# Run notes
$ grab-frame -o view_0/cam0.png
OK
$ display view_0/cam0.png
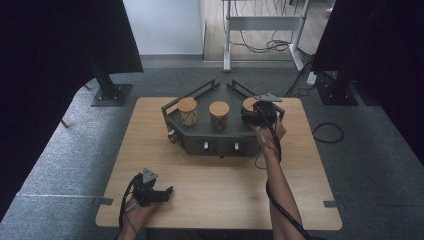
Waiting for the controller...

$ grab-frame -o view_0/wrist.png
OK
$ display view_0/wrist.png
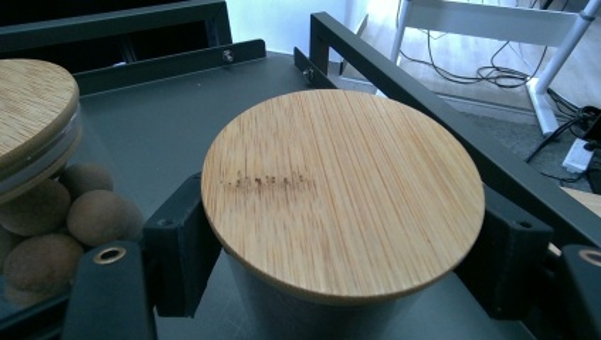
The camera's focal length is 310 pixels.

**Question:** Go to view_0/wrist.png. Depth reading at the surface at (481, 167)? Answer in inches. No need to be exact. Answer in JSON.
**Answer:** {"value_in": 5}

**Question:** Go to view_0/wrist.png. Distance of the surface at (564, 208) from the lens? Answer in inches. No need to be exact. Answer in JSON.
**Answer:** {"value_in": 4}

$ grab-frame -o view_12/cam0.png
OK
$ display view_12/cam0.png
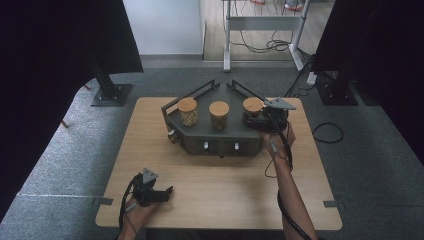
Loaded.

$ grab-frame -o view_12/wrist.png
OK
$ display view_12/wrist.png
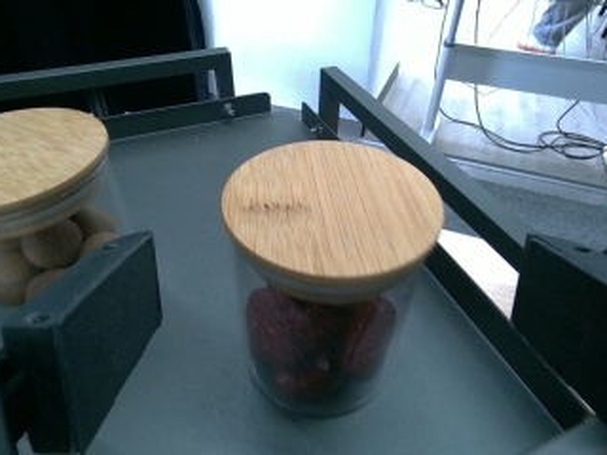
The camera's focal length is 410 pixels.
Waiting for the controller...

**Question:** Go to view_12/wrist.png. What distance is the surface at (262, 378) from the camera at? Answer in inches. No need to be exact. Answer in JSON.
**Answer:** {"value_in": 6}

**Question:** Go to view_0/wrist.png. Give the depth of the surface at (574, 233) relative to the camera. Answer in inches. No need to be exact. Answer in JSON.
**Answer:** {"value_in": 4}

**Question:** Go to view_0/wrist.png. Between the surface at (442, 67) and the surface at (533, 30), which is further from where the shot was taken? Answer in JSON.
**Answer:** {"value": "surface at (442, 67)"}

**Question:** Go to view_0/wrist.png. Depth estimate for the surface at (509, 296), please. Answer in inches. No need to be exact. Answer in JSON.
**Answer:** {"value_in": 3}

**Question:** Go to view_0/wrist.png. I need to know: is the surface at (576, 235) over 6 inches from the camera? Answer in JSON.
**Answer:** {"value": false}

